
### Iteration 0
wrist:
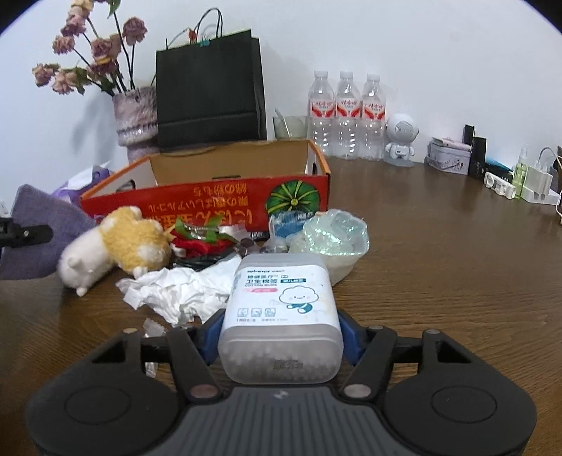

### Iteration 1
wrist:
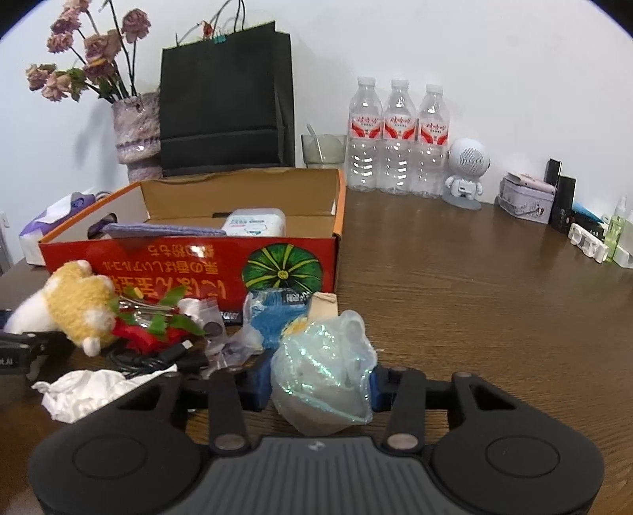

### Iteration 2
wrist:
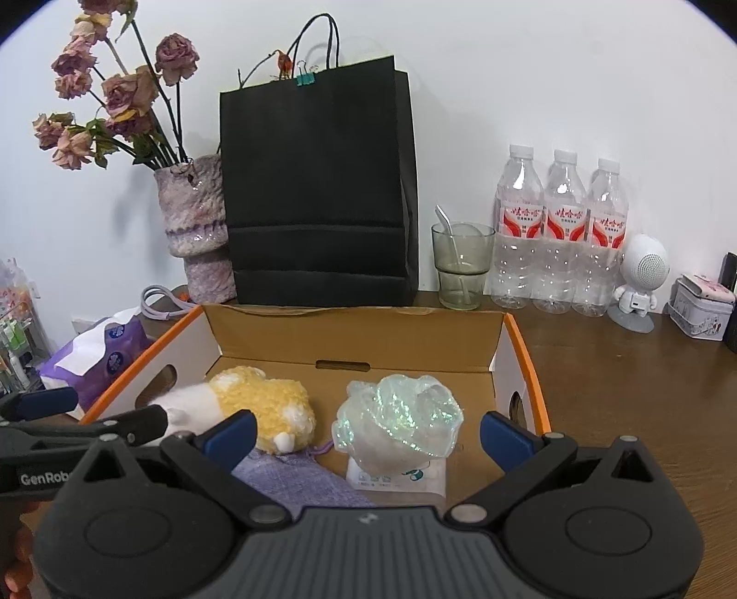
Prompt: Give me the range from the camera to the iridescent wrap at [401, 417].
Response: ~173 mm

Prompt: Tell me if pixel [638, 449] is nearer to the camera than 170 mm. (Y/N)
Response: Y

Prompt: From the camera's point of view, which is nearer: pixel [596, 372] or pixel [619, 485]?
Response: pixel [619, 485]

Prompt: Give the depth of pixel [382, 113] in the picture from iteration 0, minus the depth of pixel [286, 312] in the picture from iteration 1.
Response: 323 mm

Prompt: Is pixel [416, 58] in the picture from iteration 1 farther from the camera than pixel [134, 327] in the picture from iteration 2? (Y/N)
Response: Y

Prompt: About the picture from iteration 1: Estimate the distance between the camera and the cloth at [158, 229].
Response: ~196 mm

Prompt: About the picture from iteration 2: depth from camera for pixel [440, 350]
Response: ~333 mm

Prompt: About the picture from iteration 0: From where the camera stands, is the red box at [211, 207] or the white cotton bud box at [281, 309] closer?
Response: the white cotton bud box

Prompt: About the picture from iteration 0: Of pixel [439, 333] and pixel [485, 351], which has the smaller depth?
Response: pixel [439, 333]

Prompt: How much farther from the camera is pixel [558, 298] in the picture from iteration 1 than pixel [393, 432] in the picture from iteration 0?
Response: 211 mm

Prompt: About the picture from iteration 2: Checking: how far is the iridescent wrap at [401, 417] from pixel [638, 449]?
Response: ~120 mm

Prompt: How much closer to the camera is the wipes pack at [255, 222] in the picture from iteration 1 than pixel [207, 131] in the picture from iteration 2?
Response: 189 mm

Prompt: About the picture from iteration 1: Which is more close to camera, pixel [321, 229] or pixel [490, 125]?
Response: pixel [321, 229]

